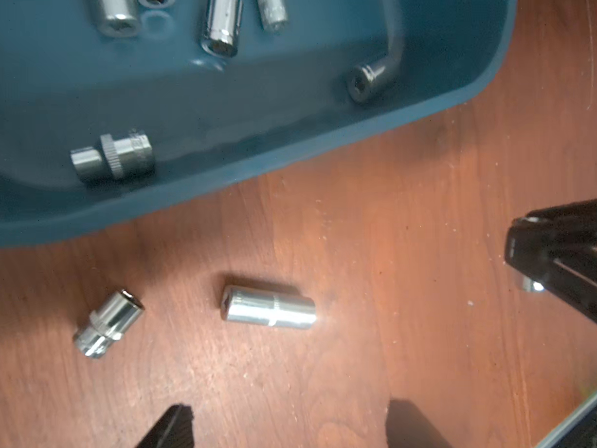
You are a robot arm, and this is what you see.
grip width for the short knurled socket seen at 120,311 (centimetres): 1.5
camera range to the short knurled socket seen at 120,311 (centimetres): 13.6
